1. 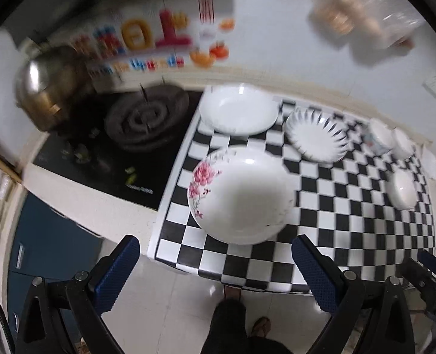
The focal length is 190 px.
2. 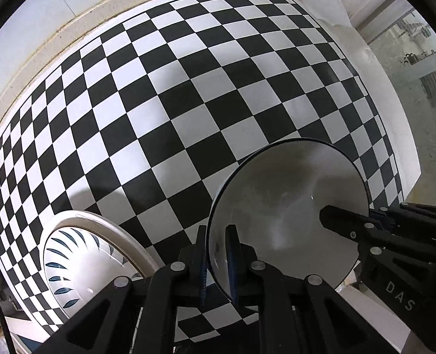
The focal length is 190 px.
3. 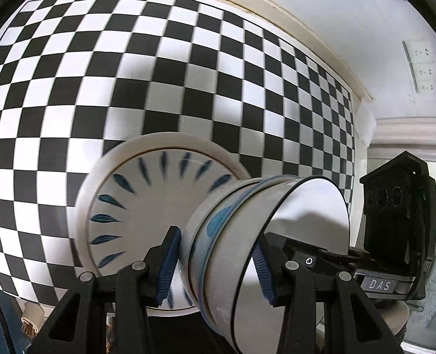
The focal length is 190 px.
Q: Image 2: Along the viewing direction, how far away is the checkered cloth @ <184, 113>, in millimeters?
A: 196
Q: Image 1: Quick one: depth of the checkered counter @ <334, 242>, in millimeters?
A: 282
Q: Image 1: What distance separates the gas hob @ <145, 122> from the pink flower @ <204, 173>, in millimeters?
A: 217
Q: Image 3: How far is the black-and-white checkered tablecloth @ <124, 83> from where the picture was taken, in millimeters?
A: 174
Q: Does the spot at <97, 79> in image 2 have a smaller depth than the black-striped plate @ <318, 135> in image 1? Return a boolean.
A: True
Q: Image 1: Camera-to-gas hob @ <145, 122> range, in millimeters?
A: 422
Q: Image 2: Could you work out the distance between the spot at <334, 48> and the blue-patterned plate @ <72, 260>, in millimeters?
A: 518
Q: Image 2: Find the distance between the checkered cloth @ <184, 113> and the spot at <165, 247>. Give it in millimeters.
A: 153
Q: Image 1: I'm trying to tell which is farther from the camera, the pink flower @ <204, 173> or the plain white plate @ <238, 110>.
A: plain white plate
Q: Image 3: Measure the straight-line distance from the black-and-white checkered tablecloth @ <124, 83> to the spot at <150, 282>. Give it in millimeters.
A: 205
